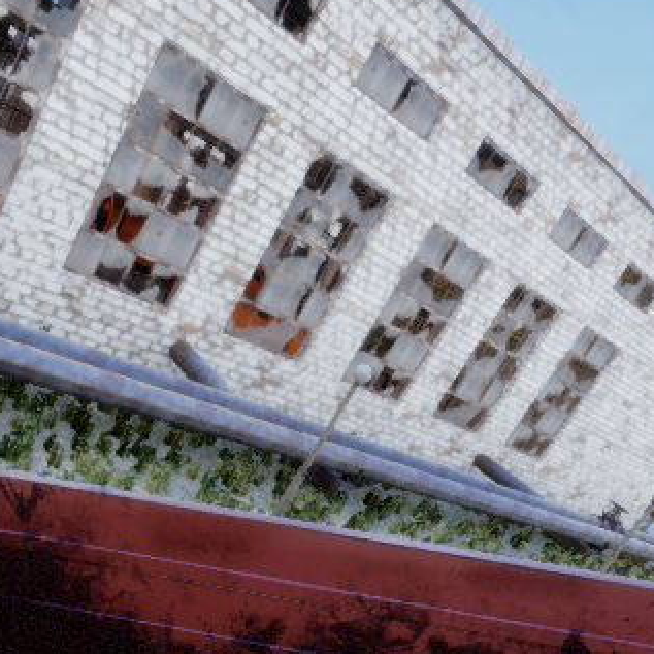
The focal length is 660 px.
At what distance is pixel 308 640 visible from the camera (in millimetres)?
2739

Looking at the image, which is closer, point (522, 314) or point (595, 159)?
point (595, 159)

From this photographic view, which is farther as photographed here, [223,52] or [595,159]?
[595,159]

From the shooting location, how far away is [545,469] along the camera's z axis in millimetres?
28152

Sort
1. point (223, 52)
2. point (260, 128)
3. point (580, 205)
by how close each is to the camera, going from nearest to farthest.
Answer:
point (223, 52) < point (260, 128) < point (580, 205)

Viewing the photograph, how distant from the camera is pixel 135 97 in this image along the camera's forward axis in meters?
13.6

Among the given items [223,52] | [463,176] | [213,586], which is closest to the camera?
[213,586]

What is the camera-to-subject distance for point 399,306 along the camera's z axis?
3697 centimetres

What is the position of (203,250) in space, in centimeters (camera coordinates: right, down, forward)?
(-301, -177, 1576)

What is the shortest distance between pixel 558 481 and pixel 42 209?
2386 centimetres

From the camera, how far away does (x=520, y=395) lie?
25.1m

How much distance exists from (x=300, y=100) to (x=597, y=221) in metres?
12.0

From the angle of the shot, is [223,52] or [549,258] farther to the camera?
[549,258]

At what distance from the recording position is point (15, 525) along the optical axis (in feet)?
8.54

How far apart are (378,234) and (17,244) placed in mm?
9408

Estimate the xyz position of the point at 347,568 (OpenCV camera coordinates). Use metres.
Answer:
(0.08, 1.01, 2.70)

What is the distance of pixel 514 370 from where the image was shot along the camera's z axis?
2465 cm

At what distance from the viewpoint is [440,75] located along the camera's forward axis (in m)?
17.7

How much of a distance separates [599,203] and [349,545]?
73.4ft

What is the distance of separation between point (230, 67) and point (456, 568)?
13.7 m

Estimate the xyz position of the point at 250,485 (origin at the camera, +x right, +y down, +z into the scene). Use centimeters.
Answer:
(-159, 331, 1328)

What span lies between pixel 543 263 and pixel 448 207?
4885 mm

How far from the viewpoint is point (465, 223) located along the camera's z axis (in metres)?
20.2
